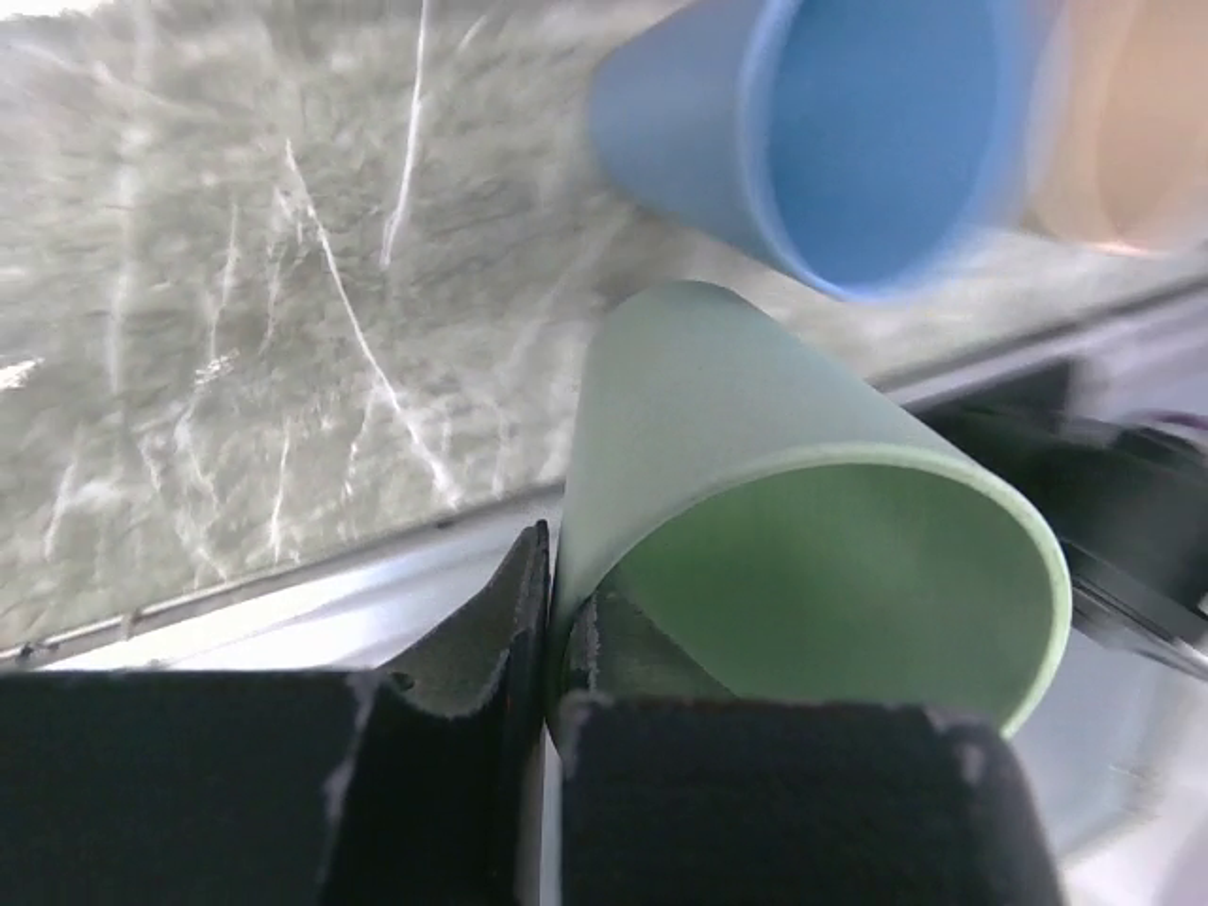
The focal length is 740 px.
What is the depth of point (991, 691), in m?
0.132
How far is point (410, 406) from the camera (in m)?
0.286
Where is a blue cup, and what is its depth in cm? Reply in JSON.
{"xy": [833, 136], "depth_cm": 23.4}
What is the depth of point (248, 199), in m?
0.238
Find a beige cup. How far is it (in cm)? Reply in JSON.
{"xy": [1118, 184], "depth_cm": 24.5}
